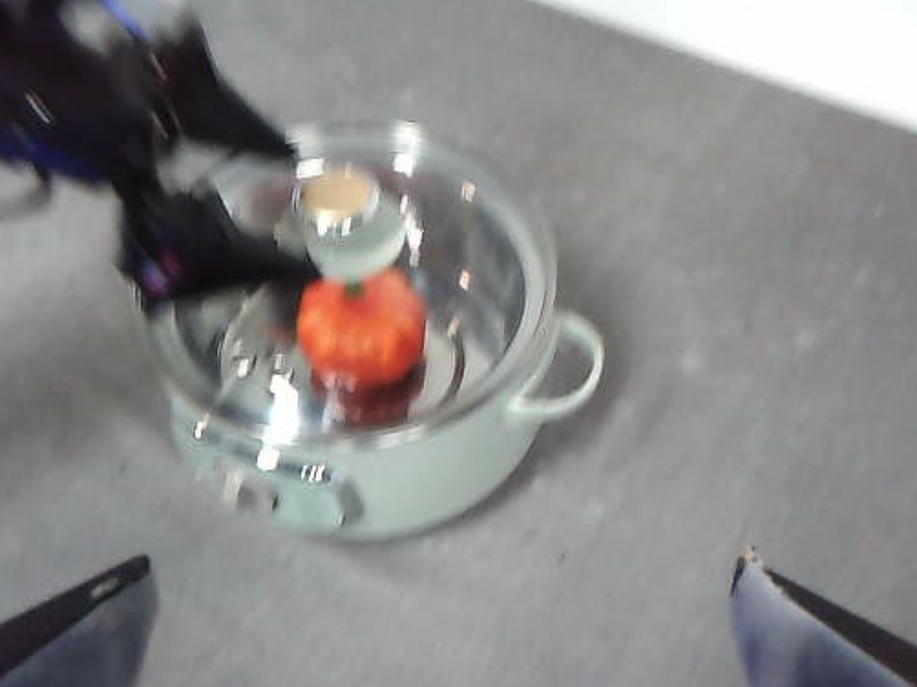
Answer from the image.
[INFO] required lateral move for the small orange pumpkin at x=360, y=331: Left
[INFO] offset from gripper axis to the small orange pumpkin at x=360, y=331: Left by 5.1 cm and down by 5.8 cm
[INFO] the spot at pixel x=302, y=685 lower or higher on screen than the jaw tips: Lower
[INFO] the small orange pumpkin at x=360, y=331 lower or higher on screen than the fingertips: Higher
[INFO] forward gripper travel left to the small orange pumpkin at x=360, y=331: 36.6 cm
